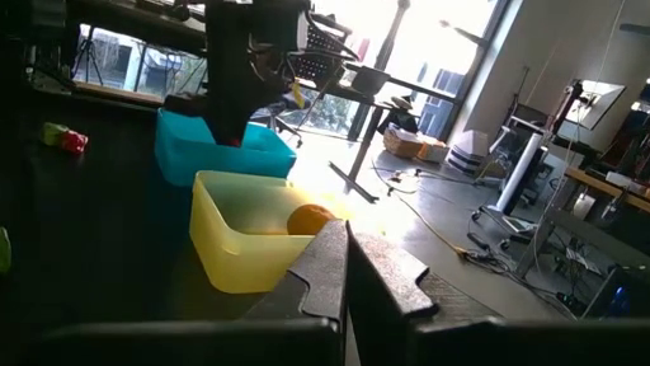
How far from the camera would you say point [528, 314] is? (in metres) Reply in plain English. Its depth is about 2.40 m.
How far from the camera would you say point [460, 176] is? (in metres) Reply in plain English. Its depth is about 5.12 m.
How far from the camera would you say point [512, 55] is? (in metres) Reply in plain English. Its depth is about 4.65 m.
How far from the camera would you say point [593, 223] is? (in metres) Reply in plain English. Its depth is about 2.76 m.
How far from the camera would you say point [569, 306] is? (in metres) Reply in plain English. Its depth is about 2.71 m.
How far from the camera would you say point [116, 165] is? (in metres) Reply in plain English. Its depth is about 0.52 m.
